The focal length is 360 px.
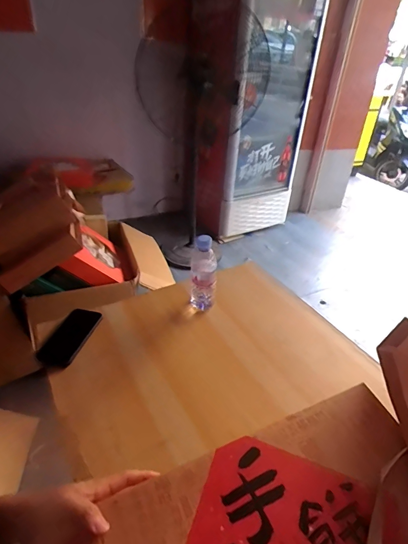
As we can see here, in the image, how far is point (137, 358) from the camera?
738mm

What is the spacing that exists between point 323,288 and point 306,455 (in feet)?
6.44

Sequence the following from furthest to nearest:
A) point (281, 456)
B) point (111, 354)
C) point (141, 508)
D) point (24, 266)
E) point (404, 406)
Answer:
point (24, 266)
point (111, 354)
point (404, 406)
point (281, 456)
point (141, 508)

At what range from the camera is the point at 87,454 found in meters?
0.57

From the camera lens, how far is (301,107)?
250.8cm

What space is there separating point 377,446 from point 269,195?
2415mm

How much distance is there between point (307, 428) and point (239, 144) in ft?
6.93

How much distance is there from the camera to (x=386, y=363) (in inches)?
22.94

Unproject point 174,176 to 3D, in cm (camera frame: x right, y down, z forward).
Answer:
(-23.0, -75.5, 282.7)

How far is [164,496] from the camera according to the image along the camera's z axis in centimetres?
42.0

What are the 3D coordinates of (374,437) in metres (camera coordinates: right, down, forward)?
(0.234, 0.227, 0.494)

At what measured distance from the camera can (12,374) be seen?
4.709 feet

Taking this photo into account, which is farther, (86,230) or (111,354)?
(86,230)

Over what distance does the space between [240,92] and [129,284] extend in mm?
1383

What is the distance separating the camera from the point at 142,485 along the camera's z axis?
43.0cm

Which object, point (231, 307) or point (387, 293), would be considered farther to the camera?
point (387, 293)

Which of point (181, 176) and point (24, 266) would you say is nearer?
point (24, 266)

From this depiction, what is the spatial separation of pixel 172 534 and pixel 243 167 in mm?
2352

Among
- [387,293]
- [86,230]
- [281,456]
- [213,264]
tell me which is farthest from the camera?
[387,293]

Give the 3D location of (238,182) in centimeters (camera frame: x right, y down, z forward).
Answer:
(24.2, -63.0, 252.5)

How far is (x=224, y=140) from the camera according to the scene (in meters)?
2.58

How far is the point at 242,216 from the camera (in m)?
2.69

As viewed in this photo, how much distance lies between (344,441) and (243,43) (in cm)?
213.5
